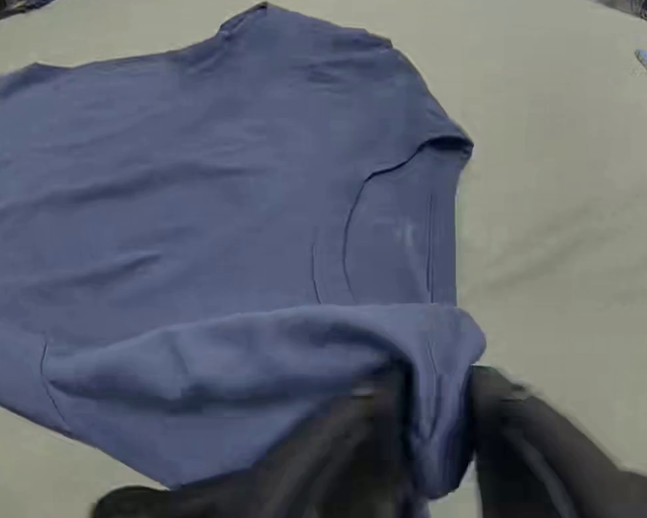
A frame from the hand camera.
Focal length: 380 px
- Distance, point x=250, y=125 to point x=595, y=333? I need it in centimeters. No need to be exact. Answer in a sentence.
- The Euclidean distance from point x=250, y=125 to point x=595, y=333 measures 29 cm.
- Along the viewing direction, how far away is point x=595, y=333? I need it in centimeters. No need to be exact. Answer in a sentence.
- Measured from the camera, point x=595, y=333 is 17 cm away.
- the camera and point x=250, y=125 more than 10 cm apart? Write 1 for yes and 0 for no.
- 1
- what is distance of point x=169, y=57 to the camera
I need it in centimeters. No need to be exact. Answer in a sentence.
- Relative to the camera, point x=169, y=57 sits at a depth of 38 cm.
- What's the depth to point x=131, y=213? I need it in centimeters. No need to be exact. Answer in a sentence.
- From the lens, point x=131, y=213 is about 25 cm away.
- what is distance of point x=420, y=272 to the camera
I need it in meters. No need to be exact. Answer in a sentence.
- The estimated depth of point x=420, y=272 from the camera is 0.21 m.
